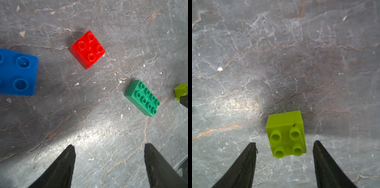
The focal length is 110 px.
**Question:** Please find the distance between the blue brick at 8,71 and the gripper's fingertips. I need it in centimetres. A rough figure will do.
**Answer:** 10 cm

